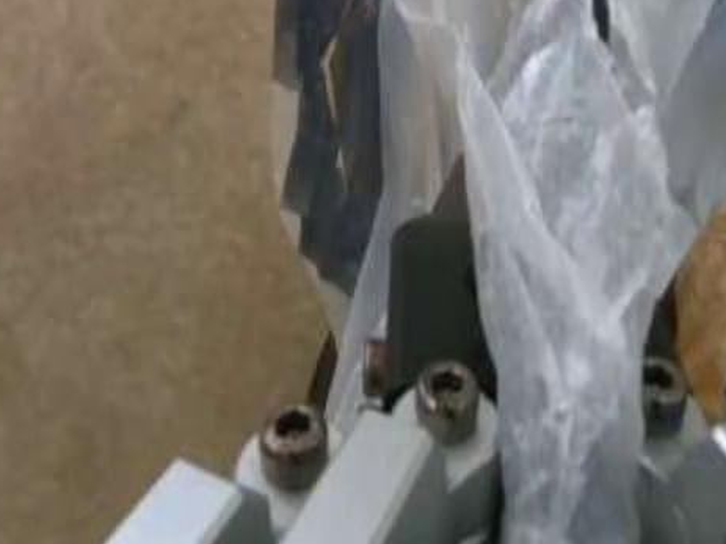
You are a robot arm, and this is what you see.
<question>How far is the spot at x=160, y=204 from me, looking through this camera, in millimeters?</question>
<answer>389</answer>
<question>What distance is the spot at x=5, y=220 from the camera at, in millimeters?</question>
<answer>373</answer>
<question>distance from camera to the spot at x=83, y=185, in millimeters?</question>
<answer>386</answer>
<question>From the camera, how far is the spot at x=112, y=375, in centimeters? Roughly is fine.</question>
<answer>35</answer>
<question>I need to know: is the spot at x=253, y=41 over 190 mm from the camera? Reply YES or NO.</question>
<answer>YES</answer>
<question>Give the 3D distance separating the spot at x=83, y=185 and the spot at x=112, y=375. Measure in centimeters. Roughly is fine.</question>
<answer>8</answer>
